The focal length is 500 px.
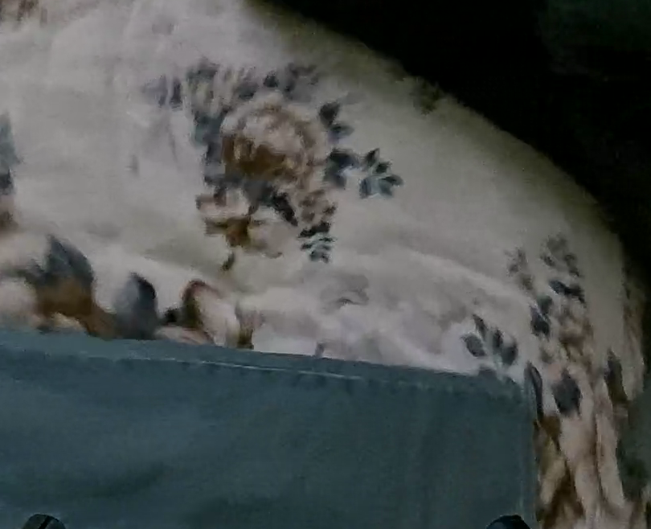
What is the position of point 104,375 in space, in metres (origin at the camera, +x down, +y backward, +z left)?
(0.044, -0.187, 0.092)

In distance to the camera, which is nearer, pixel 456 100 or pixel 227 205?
pixel 227 205

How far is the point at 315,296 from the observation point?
0.233 meters

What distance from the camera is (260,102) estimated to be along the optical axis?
0.264 meters

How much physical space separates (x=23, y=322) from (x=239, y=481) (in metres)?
0.117

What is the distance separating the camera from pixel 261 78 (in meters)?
0.270

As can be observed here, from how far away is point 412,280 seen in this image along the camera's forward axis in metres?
0.255

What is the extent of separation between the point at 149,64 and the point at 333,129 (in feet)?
0.360

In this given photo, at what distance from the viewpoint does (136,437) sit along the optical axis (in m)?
0.182

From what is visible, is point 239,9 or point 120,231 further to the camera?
point 239,9

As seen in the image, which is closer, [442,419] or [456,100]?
[442,419]

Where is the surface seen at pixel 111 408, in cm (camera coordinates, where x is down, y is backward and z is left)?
(5.7, -18.3, 8.8)

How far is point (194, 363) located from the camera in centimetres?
20.2

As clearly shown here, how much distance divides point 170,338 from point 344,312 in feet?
0.270

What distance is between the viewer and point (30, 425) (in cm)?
16.8

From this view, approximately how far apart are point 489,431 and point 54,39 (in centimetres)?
33.0

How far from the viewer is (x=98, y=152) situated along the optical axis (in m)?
0.222

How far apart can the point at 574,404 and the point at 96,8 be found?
1.247 feet

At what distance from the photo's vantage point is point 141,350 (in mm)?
197

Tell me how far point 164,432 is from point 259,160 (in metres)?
0.141

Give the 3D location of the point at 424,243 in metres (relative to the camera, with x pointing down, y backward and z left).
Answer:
(-0.013, -0.266, -0.054)
